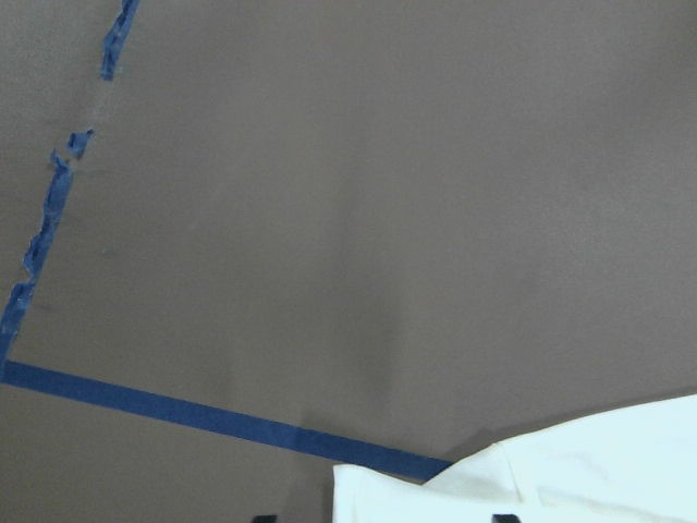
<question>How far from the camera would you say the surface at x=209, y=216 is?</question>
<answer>I'd estimate 24 cm.</answer>
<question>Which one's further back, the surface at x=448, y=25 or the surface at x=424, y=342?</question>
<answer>Looks like the surface at x=448, y=25.</answer>
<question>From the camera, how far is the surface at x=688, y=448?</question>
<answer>22 cm.</answer>
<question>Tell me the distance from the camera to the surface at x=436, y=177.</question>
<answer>About 25 cm from the camera.</answer>
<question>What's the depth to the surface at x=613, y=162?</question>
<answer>Its depth is about 25 cm.</answer>
